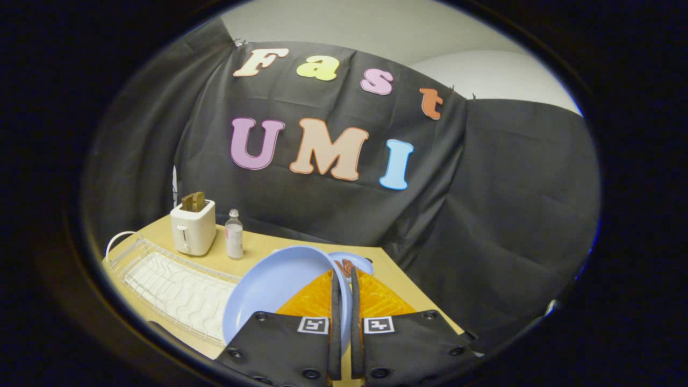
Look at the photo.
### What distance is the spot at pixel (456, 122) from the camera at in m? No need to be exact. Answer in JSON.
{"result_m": 0.99}

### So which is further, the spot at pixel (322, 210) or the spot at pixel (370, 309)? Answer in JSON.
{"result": "spot at pixel (322, 210)"}

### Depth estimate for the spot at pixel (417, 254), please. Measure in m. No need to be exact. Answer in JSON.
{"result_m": 1.11}

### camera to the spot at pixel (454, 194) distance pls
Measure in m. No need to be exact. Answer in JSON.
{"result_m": 1.02}

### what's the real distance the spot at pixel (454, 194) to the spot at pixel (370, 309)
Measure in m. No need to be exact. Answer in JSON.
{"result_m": 1.19}

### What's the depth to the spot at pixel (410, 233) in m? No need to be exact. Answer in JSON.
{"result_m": 1.03}

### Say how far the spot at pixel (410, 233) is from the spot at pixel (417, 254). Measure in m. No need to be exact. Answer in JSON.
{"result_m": 0.24}

